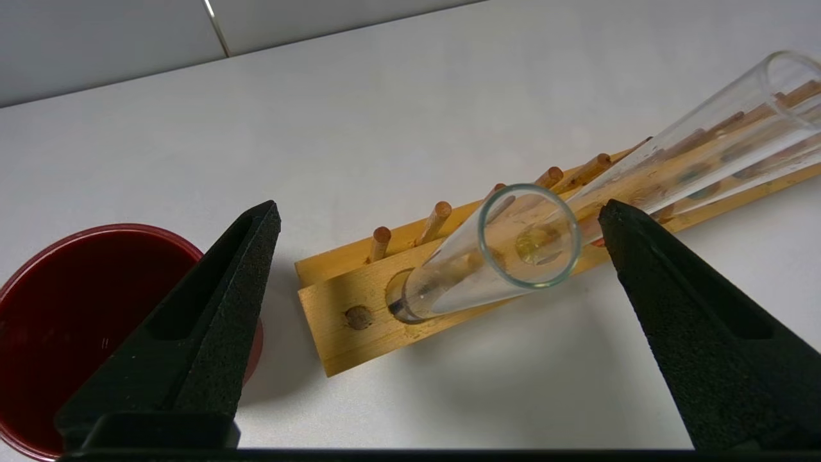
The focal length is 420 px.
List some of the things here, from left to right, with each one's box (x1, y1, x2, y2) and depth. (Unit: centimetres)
red cup: [0, 224, 203, 461]; 17.2 cm
wooden test tube rack: [295, 81, 821, 377]; 15.9 cm

